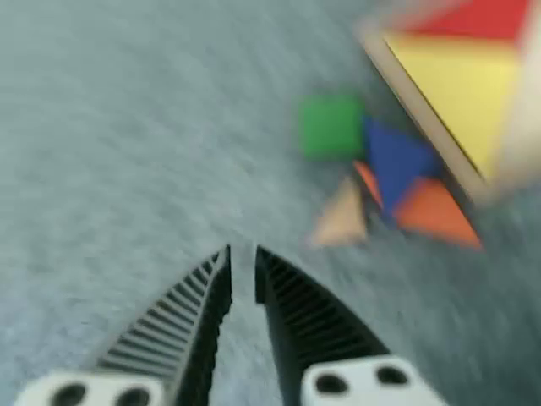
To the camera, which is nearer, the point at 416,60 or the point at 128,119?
the point at 416,60

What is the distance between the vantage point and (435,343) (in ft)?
0.70

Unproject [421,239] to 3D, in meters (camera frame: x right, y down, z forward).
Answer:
(0.085, 0.019, 0.214)

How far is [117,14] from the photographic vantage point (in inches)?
10.68

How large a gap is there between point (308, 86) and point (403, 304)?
139 mm

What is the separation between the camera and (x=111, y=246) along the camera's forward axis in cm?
26.5

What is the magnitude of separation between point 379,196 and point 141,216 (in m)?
0.15

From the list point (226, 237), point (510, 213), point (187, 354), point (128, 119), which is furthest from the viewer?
point (128, 119)

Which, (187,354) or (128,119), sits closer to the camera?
(187,354)

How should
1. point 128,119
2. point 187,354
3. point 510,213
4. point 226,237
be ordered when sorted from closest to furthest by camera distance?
point 187,354 < point 510,213 < point 226,237 < point 128,119

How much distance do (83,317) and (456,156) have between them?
263mm

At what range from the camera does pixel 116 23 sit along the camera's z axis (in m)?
0.27

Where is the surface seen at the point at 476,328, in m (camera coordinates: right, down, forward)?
(0.112, 0.067, 0.208)

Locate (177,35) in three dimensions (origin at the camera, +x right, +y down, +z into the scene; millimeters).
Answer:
(-62, -114, 258)

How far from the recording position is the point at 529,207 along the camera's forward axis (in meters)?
0.20

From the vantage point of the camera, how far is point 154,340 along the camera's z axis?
87mm

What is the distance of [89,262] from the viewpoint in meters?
0.27

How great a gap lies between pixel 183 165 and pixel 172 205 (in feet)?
0.09

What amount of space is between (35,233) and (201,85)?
166 millimetres

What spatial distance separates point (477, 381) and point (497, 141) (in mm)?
130

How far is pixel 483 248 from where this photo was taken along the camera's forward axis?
0.676 feet

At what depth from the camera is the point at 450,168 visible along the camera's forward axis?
0.20 m

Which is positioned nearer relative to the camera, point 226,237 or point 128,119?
point 226,237
